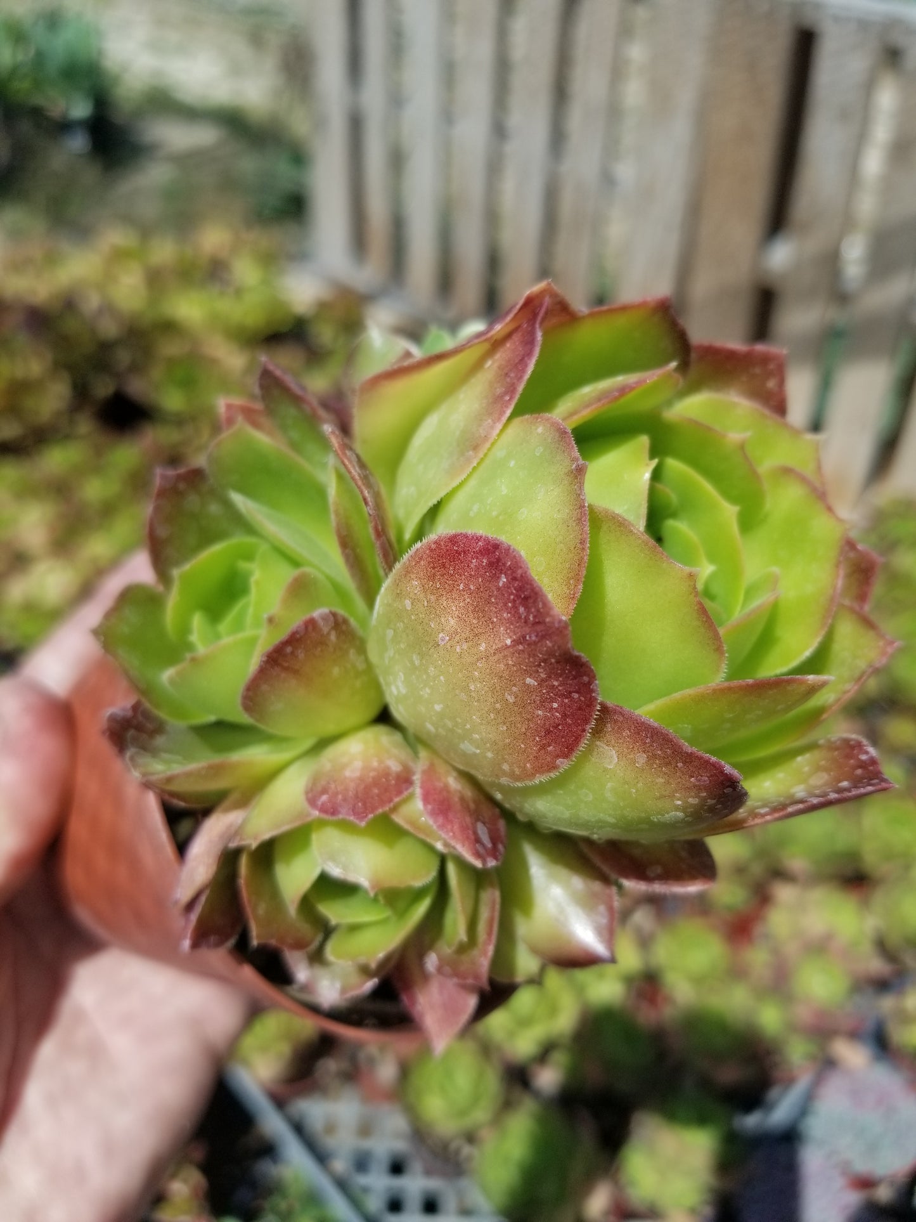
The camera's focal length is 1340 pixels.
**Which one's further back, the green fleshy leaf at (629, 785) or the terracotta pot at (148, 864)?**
The terracotta pot

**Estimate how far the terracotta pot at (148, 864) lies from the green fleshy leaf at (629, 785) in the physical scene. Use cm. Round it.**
Approximately 10 cm

